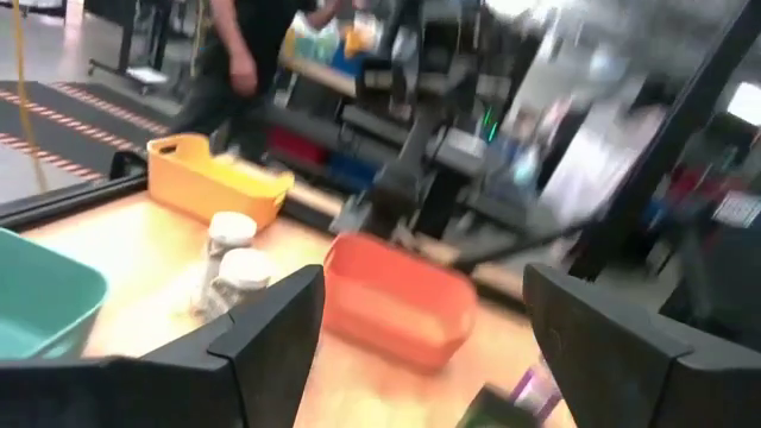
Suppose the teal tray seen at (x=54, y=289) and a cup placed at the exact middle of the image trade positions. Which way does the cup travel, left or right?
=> left
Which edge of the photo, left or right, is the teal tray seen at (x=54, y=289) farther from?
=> right
